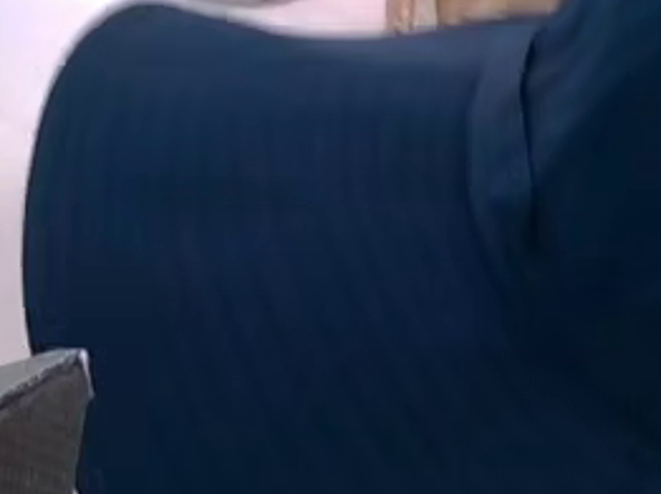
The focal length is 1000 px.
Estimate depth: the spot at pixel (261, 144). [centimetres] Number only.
21

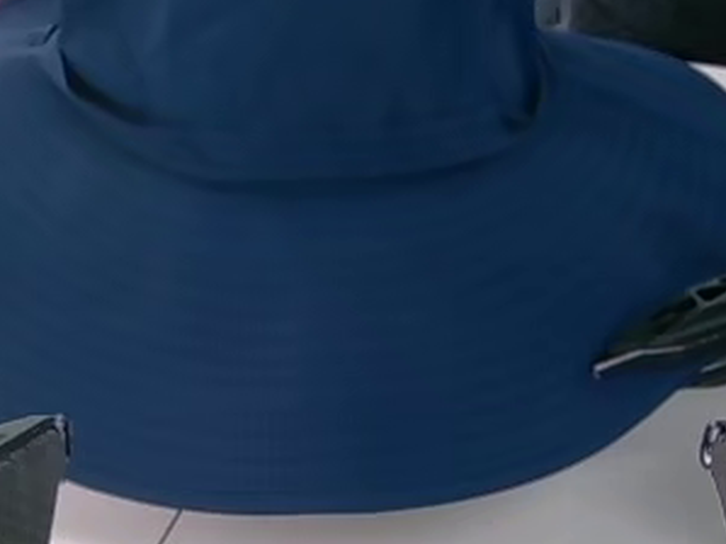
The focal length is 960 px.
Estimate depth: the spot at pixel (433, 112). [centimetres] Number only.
35

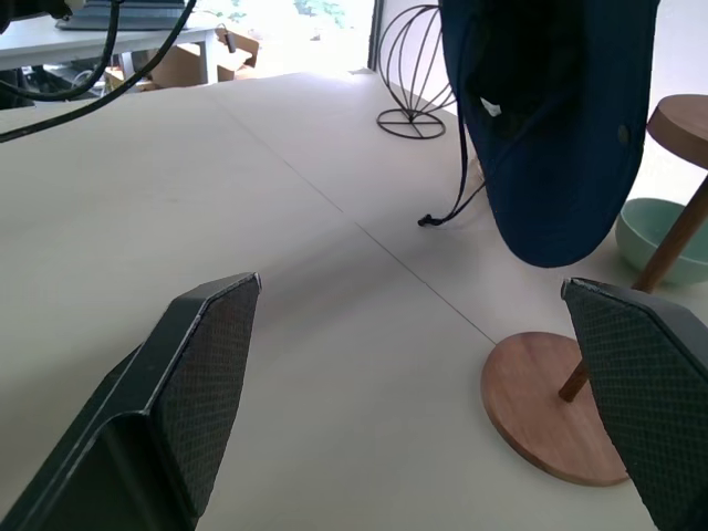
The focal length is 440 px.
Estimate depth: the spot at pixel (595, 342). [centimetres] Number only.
9

